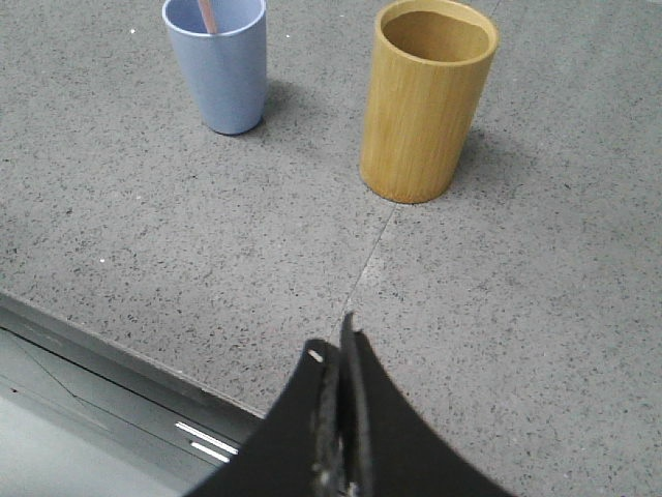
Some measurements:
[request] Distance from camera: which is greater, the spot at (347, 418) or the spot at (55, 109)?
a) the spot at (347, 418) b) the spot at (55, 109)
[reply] b)
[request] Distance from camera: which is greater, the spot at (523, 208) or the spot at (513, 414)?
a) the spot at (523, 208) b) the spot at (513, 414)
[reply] a)
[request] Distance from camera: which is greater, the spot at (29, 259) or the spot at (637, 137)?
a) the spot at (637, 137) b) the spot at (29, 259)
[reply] a)
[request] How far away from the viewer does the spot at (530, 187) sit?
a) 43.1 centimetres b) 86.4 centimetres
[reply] a)
